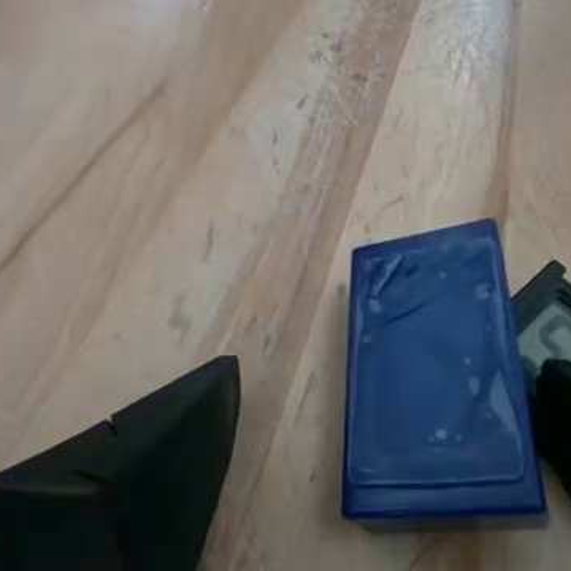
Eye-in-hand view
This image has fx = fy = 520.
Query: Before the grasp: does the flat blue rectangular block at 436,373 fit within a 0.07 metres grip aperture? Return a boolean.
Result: True
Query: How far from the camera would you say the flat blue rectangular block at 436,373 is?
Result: 0.097 metres.
